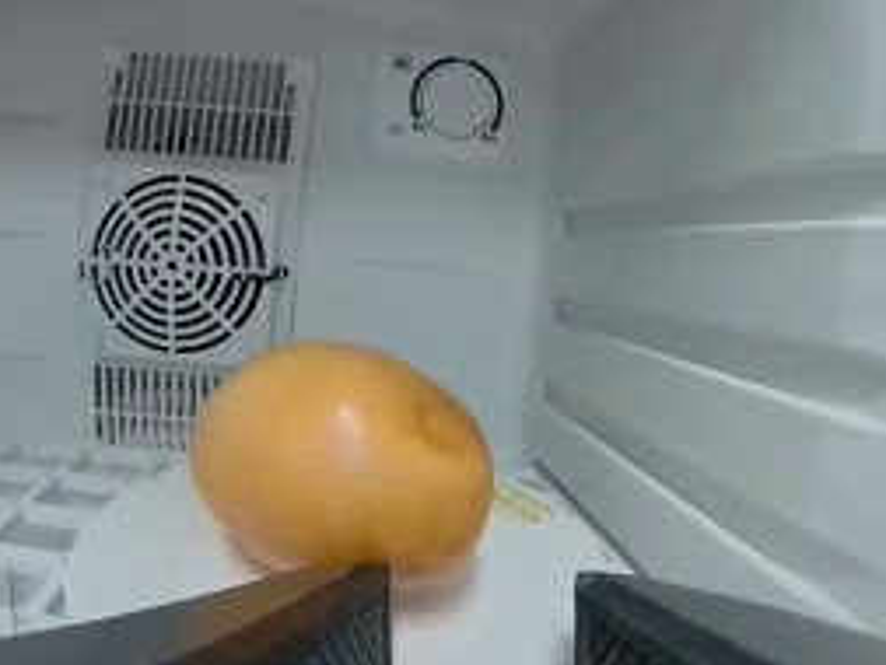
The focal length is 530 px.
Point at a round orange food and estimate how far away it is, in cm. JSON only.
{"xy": [330, 453], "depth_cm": 11.2}
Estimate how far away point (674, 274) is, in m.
0.16
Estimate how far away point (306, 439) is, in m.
0.11
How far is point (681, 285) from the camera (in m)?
0.16
